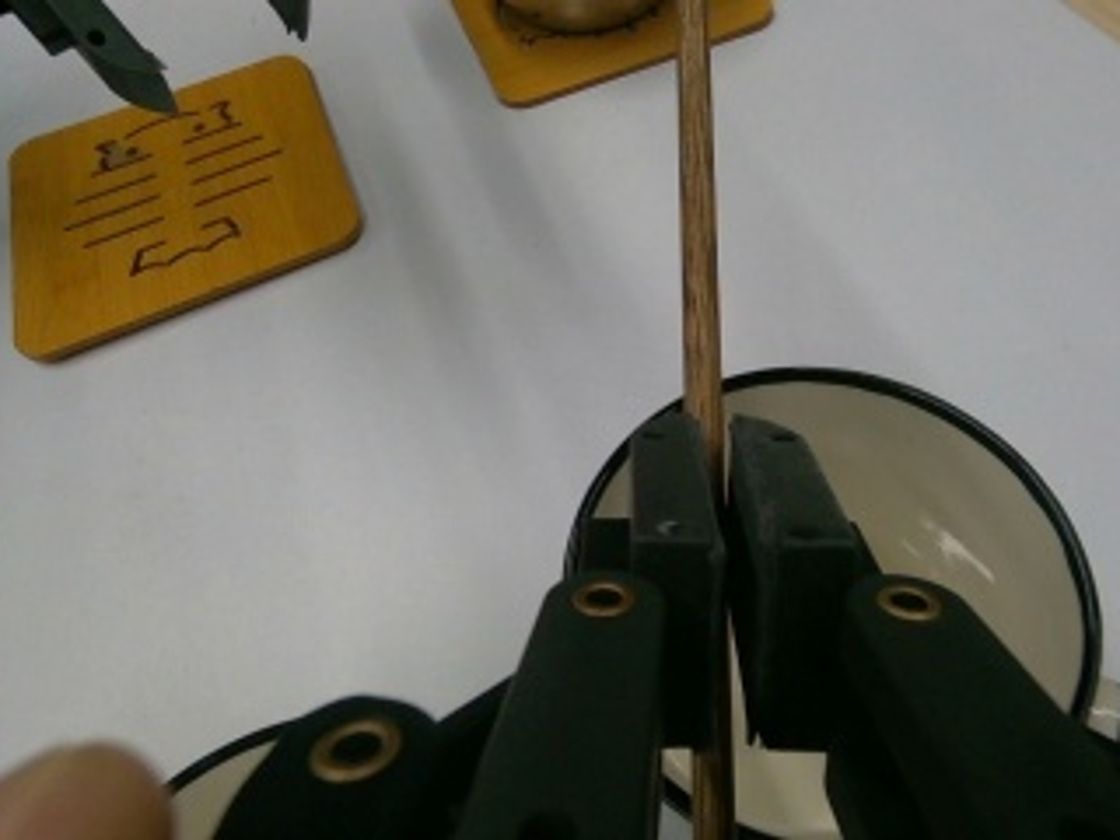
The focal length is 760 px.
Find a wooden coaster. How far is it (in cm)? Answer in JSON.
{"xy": [180, 204], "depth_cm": 32.6}
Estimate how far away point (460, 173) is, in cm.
33.1
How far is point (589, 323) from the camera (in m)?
0.28
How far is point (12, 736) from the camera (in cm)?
22.6
